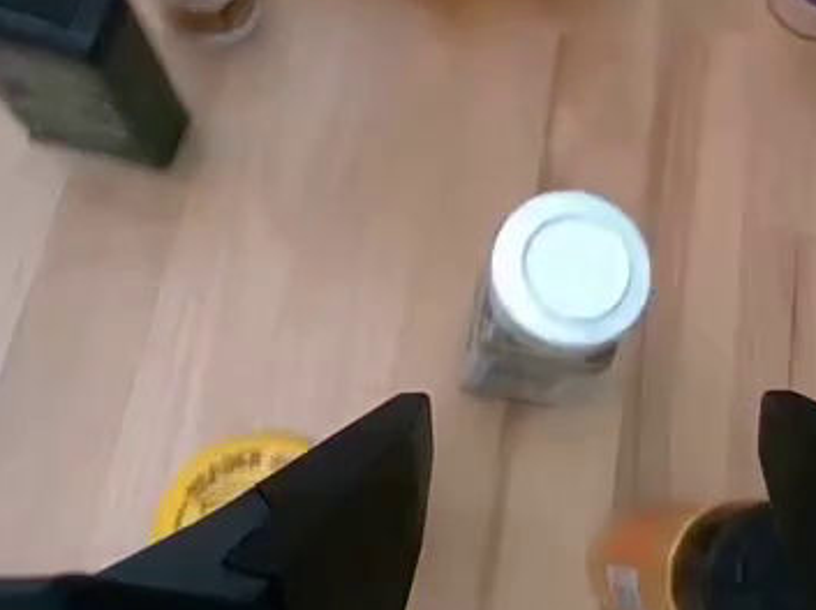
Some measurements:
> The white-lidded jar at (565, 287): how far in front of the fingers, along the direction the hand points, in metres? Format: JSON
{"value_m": 0.093}
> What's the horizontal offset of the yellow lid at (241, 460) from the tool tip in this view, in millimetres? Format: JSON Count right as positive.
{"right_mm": -75}
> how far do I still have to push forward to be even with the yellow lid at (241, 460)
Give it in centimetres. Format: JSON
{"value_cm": 5.6}
